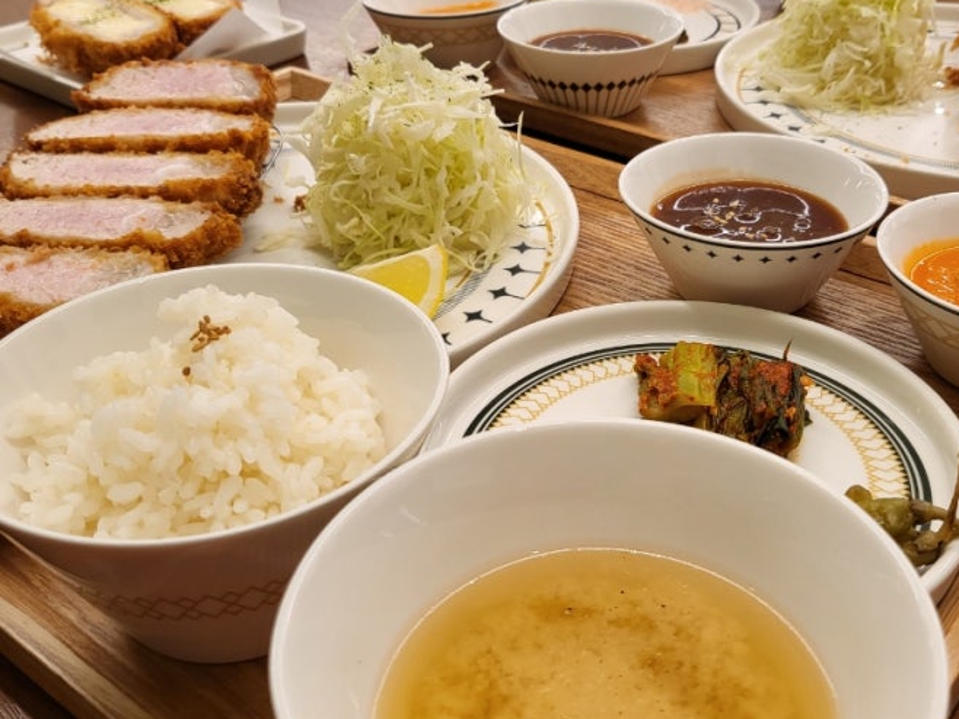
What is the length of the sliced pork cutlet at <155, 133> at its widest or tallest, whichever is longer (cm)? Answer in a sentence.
The true length of the sliced pork cutlet at <155, 133>, not its pixel size, is 10.4 centimeters.

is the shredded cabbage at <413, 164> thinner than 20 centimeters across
yes

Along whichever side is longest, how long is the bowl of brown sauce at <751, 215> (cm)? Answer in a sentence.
The physical length of the bowl of brown sauce at <751, 215> comes to roughly 9.1 centimeters.

